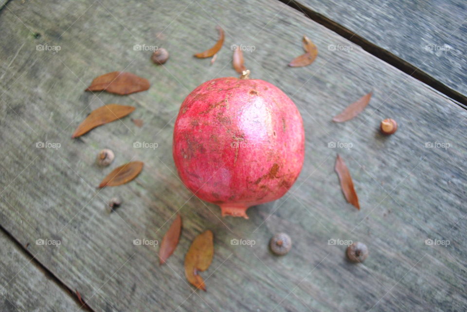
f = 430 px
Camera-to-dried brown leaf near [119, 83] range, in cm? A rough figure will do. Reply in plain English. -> Looking through the camera, the dried brown leaf near [119, 83] is about 38 cm away.
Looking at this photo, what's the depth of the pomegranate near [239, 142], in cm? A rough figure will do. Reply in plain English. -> The camera is separated from the pomegranate near [239, 142] by 27 cm.
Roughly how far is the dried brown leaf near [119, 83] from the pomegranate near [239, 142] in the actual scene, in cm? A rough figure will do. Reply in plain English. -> Going straight from the dried brown leaf near [119, 83] to the pomegranate near [239, 142] covers 16 cm.
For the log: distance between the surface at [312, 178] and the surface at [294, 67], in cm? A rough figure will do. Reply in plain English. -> The surface at [312, 178] and the surface at [294, 67] are 10 cm apart.
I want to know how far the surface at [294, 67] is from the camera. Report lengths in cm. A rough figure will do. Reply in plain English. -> Judging by eye, the surface at [294, 67] is 38 cm from the camera.
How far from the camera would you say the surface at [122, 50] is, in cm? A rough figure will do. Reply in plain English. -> The surface at [122, 50] lies at roughly 39 cm from the camera.
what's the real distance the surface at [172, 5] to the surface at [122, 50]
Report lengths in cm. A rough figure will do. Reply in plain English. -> The real-world distance between the surface at [172, 5] and the surface at [122, 50] is approximately 6 cm.
